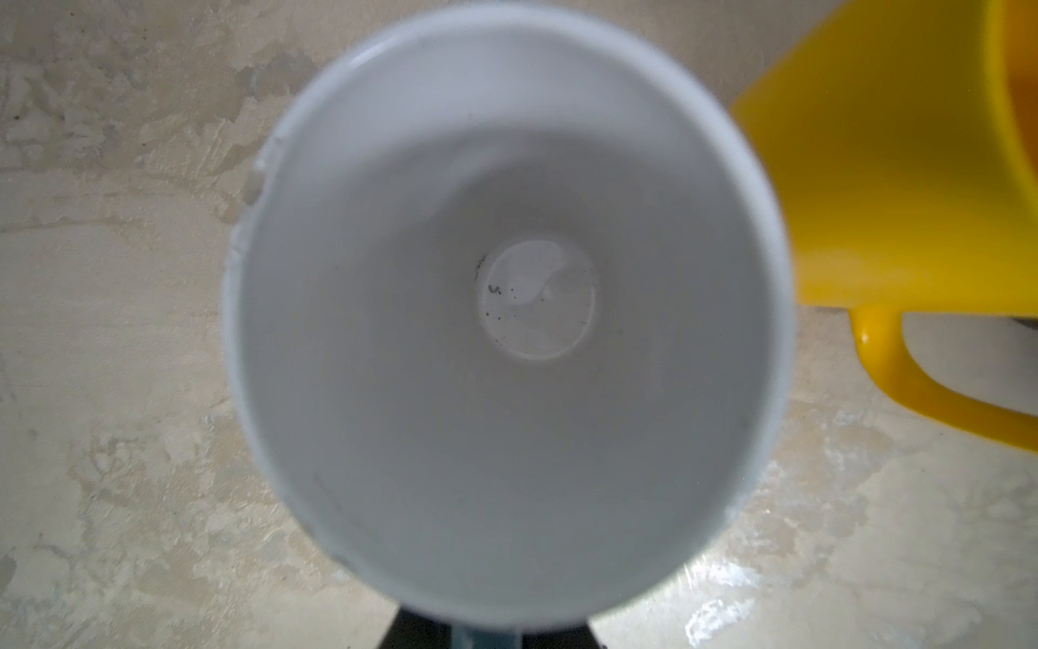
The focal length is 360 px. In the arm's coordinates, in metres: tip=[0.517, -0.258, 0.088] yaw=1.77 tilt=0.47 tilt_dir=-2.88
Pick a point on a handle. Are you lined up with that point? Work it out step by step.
Handle: pixel (892, 368)
Going straight down, the gripper lands at: (507, 439)
Gap right in the picture ≈ 0.128 m
Gap up in the picture ≈ 0.032 m
Picture right, in the arm's axes = (cos(yaw), sin(yaw)) = (cos(1.77), sin(1.77)) = (-0.198, 0.980)
Picture up, in the arm's axes = (-sin(yaw), cos(yaw)) = (-0.980, -0.198)
Move = gap right × picture right + gap up × picture up = 0.128 × (-0.198, 0.980) + 0.032 × (-0.980, -0.198) = (-0.057, 0.119) m
Target = tip + move = (0.517, -0.258) + (-0.057, 0.119) = (0.460, -0.139) m
Distance to move = √((-0.057)² + 0.119²) = 0.132 m
Lined up (within 0.02 m)? 0.132 ≥ 0.02, so no
